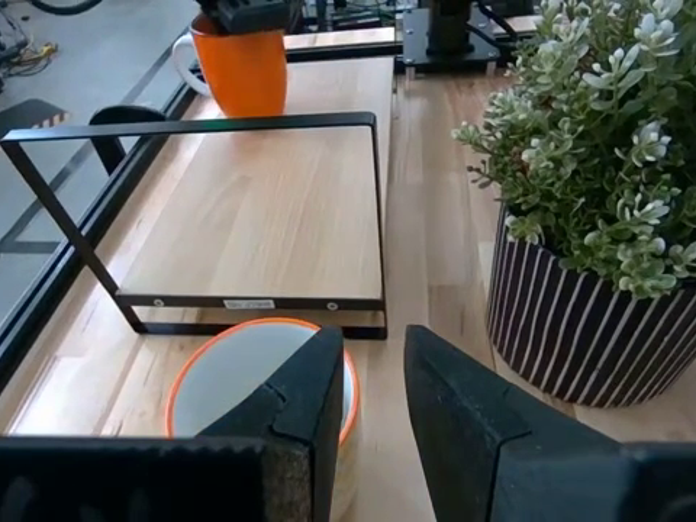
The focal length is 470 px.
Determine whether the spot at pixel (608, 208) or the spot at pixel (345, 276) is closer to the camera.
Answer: the spot at pixel (608, 208)
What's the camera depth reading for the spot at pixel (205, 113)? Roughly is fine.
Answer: roughly 64 cm
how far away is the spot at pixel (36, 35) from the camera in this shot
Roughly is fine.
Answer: roughly 397 cm
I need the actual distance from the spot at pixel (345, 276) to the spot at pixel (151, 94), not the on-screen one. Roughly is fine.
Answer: roughly 306 cm
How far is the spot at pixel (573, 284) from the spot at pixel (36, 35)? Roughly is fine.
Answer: roughly 506 cm
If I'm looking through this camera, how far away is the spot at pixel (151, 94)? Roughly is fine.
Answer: roughly 292 cm
